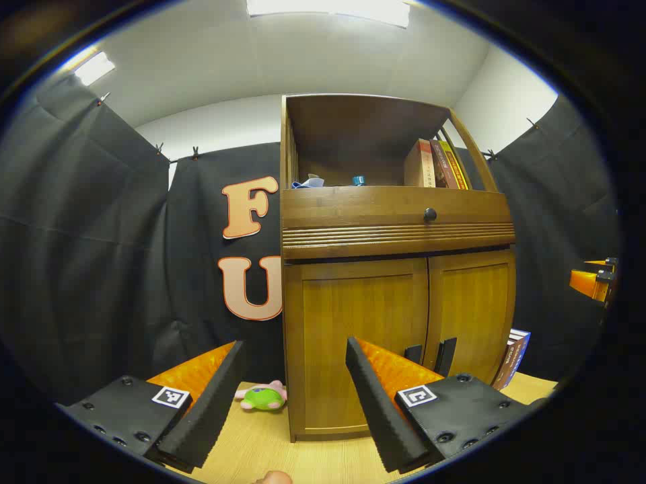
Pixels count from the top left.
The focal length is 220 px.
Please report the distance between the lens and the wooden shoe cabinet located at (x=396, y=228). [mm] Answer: Somewhere near 391 millimetres.
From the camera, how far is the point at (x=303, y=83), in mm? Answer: About 1651 millimetres from the camera.
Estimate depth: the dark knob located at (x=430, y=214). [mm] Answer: 385 millimetres, roughly.
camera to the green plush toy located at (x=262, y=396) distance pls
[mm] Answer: 545 millimetres or so.
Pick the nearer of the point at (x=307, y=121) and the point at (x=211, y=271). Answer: Looks like the point at (x=307, y=121).
